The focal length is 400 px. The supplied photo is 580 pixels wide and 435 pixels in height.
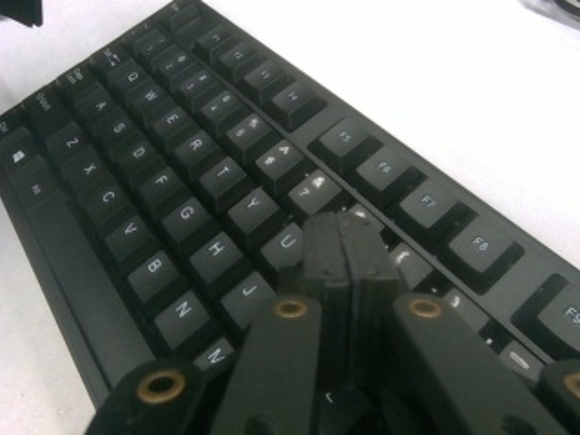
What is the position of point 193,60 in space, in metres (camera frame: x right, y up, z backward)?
(-0.043, 0.069, -0.175)

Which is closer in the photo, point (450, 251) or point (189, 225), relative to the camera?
point (450, 251)

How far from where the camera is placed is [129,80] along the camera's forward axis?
17.6 centimetres

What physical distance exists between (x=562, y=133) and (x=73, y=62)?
24.7cm

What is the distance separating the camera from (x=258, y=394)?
0.05 meters

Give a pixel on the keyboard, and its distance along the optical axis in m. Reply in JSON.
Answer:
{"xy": [191, 182], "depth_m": 0.145}

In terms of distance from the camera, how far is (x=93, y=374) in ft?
0.40

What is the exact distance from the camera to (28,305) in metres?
0.15

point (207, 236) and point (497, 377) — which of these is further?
point (207, 236)

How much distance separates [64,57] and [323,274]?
23.0 centimetres

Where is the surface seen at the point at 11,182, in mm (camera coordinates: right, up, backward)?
(-114, 15, -164)

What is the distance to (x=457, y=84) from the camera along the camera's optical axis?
0.559 ft

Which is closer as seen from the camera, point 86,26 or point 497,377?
point 497,377

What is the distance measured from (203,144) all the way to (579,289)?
0.13 metres

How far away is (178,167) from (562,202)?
141 mm

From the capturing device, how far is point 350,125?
140 millimetres

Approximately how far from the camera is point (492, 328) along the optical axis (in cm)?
10.0

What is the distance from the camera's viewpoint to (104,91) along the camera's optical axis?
0.582 ft
